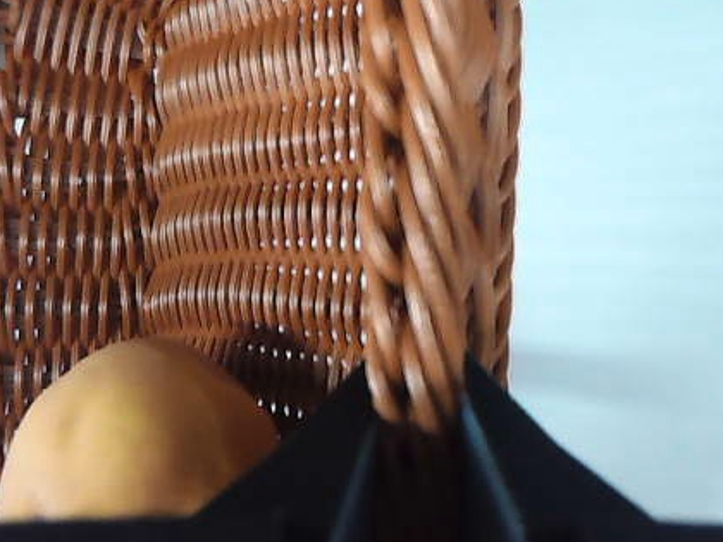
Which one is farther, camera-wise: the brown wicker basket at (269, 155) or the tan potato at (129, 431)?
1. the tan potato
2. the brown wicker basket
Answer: 2
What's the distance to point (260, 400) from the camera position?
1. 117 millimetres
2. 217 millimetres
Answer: 2
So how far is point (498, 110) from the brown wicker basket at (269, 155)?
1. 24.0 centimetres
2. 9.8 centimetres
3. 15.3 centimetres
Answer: 2
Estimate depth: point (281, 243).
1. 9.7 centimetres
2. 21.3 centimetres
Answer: 2
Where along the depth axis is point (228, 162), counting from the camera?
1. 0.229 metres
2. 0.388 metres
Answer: 1
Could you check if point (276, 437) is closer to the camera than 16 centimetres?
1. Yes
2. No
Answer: 2
